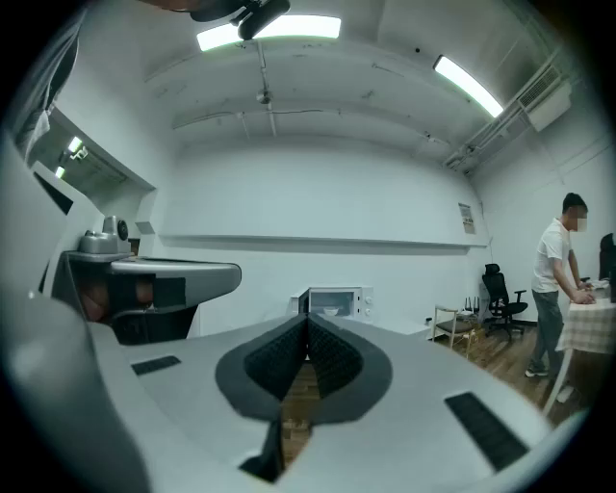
- Next, the distance between the surface at 246,256 and the surface at 278,161. I need it in m. Round it.
- About 1.2 m.
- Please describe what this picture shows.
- A fisheye view past a gripper's grey and black jaws shows a white-walled room with a microwave, chairs, and a person in a white T-shirt leaning over a table on the right.
- How far apart, point to point, are the microwave at 332,301 and the surface at 427,185, in m? Round it.
- About 2.2 m.
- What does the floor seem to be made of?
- It looks like wood or a wood-effect covering.
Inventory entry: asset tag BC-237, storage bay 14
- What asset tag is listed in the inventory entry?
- BC-237
- How far from the camera would you say the microwave at 332,301 is, in m? Round it.
- About 0.9 m.
- What's the depth to the surface at 427,185, in m? Round it.
- About 1.7 m.
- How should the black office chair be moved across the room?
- Roll it gently by its backrest.
